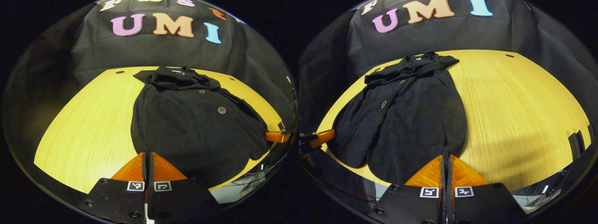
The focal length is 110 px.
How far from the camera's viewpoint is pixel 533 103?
0.696 feet

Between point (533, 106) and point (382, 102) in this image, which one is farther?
point (382, 102)

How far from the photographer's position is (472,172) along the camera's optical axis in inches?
3.80

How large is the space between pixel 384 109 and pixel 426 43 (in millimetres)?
782

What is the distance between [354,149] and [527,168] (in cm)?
32.1

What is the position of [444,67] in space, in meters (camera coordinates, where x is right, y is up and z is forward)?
(-0.011, 0.178, 0.360)

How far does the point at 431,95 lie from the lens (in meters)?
0.24

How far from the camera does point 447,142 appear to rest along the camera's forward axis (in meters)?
0.16

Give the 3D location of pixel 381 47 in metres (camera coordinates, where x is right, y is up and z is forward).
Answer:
(-0.586, 0.695, 0.703)

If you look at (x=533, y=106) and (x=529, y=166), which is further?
(x=533, y=106)

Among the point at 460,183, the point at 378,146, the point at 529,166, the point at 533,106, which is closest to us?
the point at 460,183

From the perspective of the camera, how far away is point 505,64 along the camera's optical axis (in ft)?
1.29

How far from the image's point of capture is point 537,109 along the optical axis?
0.20 meters

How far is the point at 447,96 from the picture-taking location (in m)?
0.24

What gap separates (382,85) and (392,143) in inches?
10.78

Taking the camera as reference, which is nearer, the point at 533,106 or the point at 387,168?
the point at 387,168

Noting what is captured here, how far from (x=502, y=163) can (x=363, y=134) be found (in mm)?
267

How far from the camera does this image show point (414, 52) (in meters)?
0.77

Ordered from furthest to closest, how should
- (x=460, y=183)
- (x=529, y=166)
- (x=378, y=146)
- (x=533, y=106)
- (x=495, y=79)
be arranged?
(x=495, y=79) → (x=533, y=106) → (x=378, y=146) → (x=529, y=166) → (x=460, y=183)

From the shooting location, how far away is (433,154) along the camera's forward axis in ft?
0.47

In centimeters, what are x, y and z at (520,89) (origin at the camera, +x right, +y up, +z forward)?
(19.9, 7.4, 25.5)

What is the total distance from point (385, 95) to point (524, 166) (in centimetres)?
35.9

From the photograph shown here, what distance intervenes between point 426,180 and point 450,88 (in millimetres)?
223
